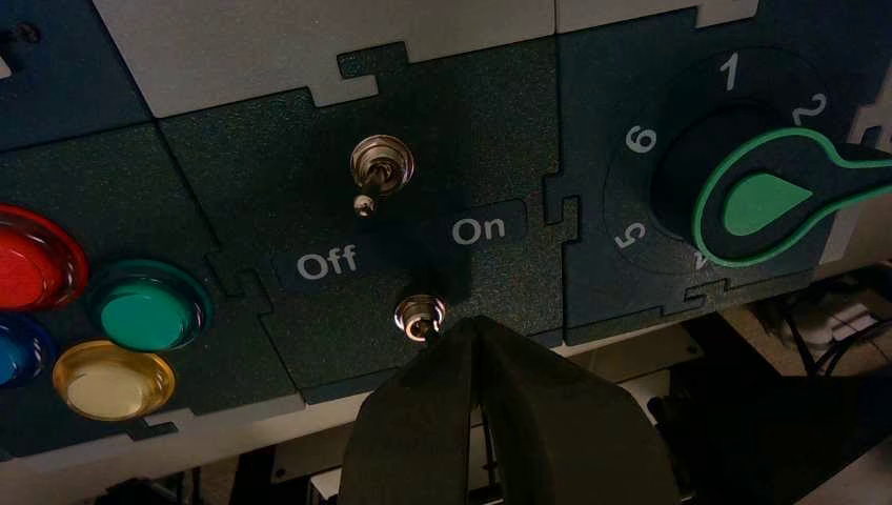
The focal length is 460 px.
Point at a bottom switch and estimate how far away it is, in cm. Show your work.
Location: (418, 317)
Edges: (393, 318), (445, 318)
Span in pixels = 445 - 393 = 52 px
Physical span: about 1.7 cm
Distance from the camera = focal length * physical span / span in pixels = 460 * 1.7 / 52 = 15.0 cm
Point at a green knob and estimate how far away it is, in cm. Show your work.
Location: (772, 205)
Edges: (693, 236), (856, 146)
Span in pixels = sqrt((856 - 693)^2 + (236 - 146)^2) = 186 px
Physical span: about 5.4 cm
Distance from the camera = focal length * physical span / span in pixels = 460 * 5.4 / 186 = 13.4 cm
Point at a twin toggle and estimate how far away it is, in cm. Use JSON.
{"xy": [381, 168], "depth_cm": 11.9}
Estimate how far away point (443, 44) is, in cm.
10.9
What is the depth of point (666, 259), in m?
0.156
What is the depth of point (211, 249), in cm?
12.8
